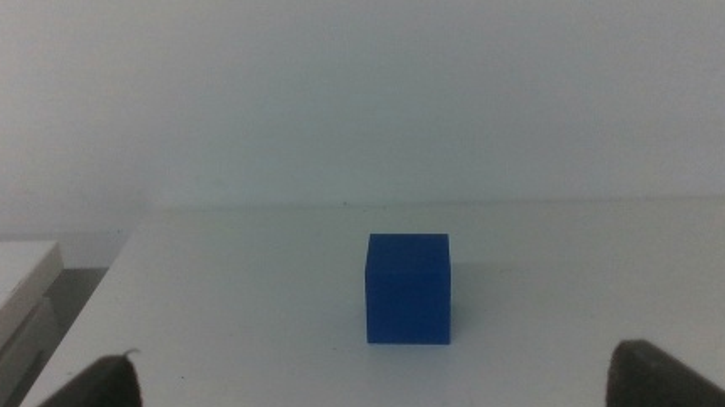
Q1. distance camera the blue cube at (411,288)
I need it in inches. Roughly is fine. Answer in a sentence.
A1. The camera is separated from the blue cube at (411,288) by 17 in.

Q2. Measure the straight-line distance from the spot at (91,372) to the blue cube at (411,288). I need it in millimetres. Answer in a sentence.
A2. The segment joining the spot at (91,372) and the blue cube at (411,288) has a length of 335 mm.

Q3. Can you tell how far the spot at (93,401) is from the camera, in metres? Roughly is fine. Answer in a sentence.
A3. The estimated depth of the spot at (93,401) from the camera is 0.10 m.

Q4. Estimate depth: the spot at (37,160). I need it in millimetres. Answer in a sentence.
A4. The z-distance from the camera to the spot at (37,160) is 625 mm.

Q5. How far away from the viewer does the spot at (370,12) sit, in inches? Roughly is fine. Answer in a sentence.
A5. From the viewpoint of this photo, the spot at (370,12) is 22 in away.

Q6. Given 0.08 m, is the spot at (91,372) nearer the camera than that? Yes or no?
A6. no

